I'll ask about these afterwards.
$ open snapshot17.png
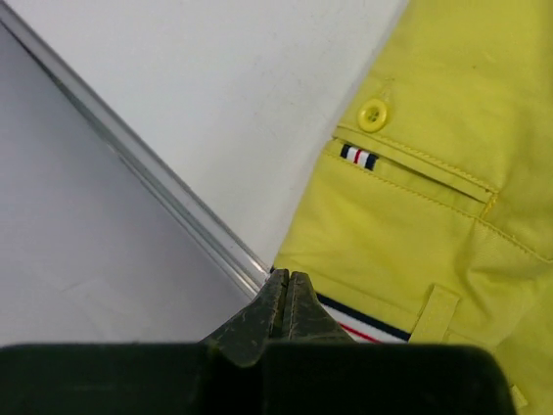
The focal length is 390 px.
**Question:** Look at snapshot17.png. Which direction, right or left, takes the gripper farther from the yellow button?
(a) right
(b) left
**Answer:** (b) left

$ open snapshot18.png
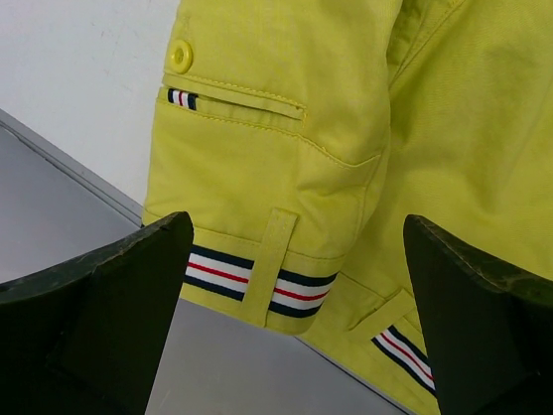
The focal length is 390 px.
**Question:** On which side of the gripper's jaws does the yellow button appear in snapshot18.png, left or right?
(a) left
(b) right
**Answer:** (a) left

